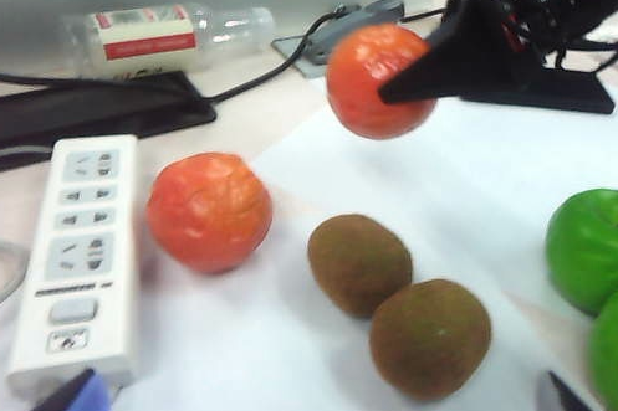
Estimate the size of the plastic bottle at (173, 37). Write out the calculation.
Physical size ≈ 19.5 cm
Edge pixels: (74, 49), (273, 27)
Size in pixels = sqrt((273 - 74)^2 + (49 - 27)^2) = 200 px
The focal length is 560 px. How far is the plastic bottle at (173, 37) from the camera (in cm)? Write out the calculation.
Depth = focal length * physical size / size in pixels = 560 * 19.5 / 200 = 54.6 cm
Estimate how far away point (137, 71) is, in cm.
53.0
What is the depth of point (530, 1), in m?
0.308
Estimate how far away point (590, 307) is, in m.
0.360
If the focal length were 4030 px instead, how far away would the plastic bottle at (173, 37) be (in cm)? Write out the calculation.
Depth = focal length * physical size / size in pixels = 4030 * 19.5 / 200 = 392.9 cm
